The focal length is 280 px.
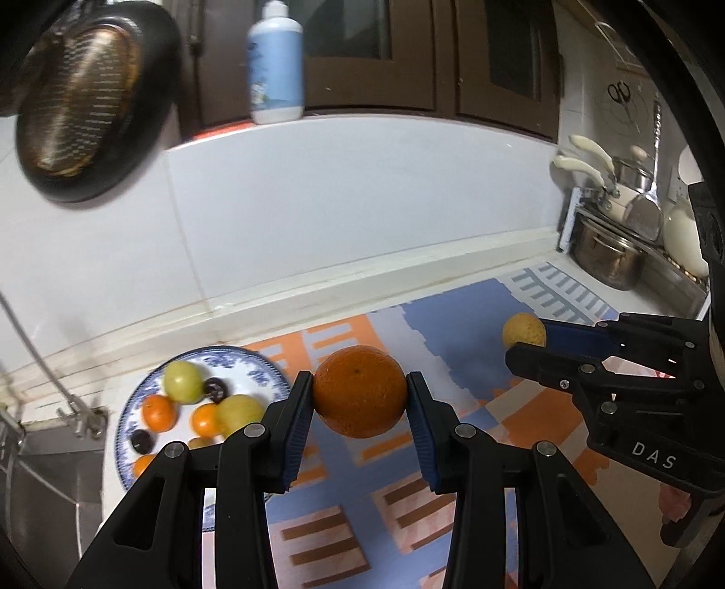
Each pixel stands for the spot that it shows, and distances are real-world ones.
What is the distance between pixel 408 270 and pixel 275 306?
0.19 meters

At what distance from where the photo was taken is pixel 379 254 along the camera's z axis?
377 mm

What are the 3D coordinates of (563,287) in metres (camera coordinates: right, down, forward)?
(0.374, -0.037, 0.409)

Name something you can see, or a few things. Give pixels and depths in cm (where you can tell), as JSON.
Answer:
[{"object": "patterned mat", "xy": [467, 326], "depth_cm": 34.3}, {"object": "white tiled wall", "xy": [363, 195], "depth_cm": 31.7}, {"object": "blue bottle", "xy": [277, 68]}, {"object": "blue-and-white plate", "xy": [254, 369], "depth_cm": 28.3}, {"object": "hanging pan", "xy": [86, 100]}]

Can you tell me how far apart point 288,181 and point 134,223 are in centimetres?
18.1

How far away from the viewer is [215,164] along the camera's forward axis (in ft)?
0.75

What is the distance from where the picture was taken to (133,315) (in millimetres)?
269

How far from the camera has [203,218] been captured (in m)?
0.26

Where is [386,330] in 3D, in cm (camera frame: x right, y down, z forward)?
(3.4, 2.8, 34.2)

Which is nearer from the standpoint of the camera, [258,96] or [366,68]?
[258,96]

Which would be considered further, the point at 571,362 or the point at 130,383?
the point at 130,383

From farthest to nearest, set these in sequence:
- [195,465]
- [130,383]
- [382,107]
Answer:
[382,107] > [130,383] > [195,465]

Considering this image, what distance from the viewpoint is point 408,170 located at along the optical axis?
12.57 inches

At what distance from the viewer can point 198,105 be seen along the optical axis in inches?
8.89

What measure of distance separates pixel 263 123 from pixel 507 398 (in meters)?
0.39

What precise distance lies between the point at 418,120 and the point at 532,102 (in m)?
0.37

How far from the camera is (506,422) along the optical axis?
227 millimetres

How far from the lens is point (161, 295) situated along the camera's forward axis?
0.909ft
